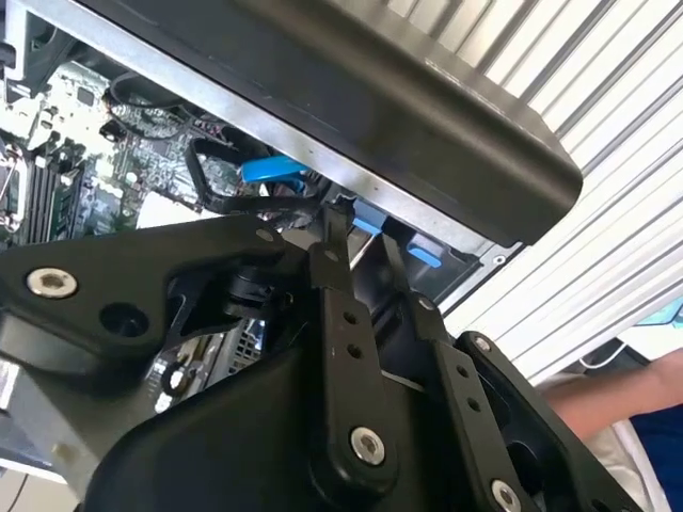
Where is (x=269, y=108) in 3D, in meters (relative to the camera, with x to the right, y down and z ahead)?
(-0.024, -0.050, 0.145)

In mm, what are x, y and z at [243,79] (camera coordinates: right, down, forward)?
(-32, -58, 139)

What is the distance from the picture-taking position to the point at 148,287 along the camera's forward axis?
0.254ft

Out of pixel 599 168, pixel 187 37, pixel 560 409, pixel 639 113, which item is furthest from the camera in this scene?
pixel 560 409

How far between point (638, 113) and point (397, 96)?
24.0 cm

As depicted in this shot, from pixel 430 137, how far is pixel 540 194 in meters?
0.049

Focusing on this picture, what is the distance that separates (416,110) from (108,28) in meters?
0.103

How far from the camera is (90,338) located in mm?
64

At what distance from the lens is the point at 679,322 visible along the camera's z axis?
0.538 metres

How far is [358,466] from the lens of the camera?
6.2cm

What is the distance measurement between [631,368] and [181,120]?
2.231ft

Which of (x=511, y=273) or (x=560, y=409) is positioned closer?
(x=511, y=273)

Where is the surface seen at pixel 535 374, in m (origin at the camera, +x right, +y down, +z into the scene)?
(0.225, 0.139, 0.483)

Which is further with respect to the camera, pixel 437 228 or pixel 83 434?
pixel 437 228

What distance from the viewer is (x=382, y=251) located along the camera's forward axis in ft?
0.496

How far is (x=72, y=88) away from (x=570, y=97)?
1.160 ft

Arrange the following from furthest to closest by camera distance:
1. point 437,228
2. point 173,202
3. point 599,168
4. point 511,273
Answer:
point 511,273, point 173,202, point 599,168, point 437,228

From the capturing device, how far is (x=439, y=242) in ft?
0.628

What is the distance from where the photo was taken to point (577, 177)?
160 millimetres

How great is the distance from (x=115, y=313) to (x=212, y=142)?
264 mm

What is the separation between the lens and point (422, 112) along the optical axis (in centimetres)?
14.5

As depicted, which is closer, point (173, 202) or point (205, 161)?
point (205, 161)

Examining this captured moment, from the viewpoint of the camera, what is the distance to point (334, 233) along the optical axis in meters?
0.133
